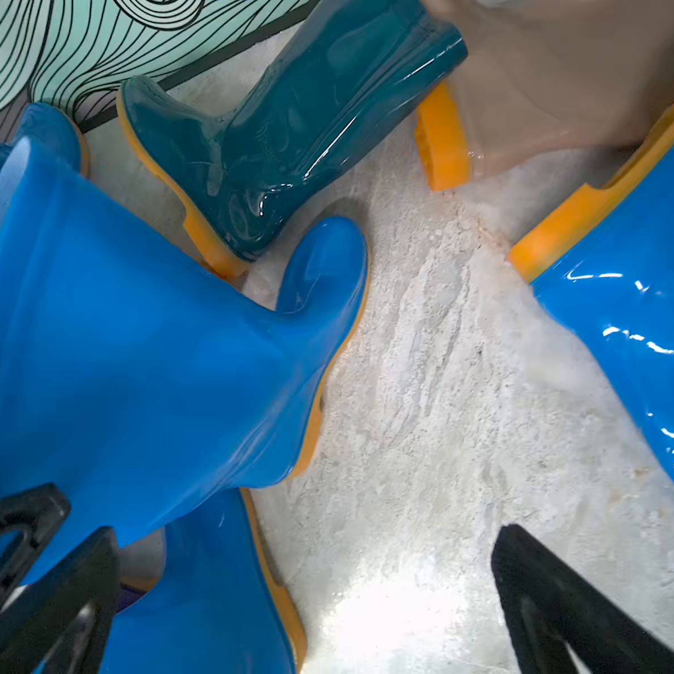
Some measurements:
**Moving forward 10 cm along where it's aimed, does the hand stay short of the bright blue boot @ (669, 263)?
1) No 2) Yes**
2

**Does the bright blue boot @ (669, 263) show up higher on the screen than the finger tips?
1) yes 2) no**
1

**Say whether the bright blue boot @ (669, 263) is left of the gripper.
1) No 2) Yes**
1

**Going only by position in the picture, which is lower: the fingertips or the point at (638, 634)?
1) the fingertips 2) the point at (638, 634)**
2

